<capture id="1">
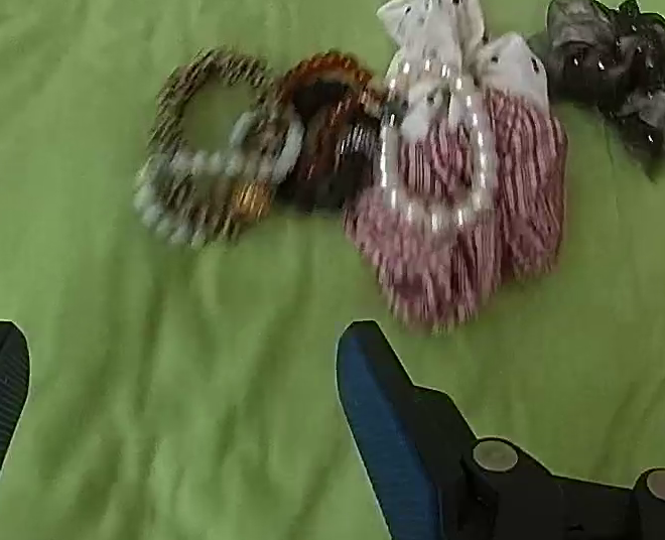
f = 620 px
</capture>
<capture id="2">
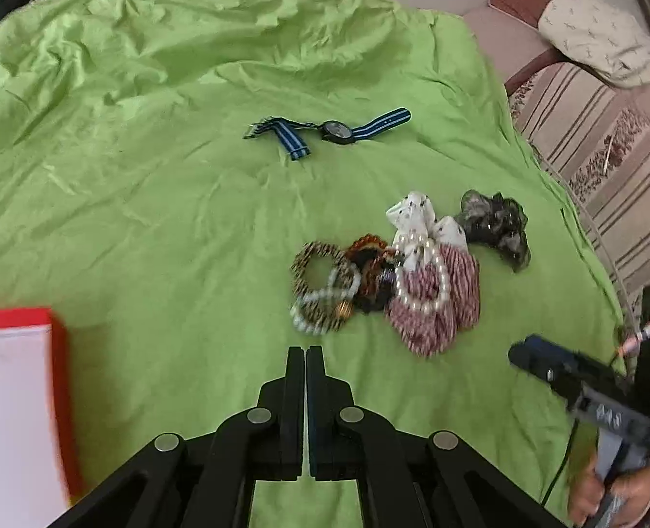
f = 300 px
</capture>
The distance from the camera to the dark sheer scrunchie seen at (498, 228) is 10.6 inches.
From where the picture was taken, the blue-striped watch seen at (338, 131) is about 13.8 inches away.
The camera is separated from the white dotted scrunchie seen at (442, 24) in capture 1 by 9.1 inches.
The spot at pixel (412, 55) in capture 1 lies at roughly 9.4 inches from the camera.
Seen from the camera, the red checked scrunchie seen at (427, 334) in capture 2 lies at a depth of 8.0 inches.
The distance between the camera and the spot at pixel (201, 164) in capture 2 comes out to 9.9 inches.
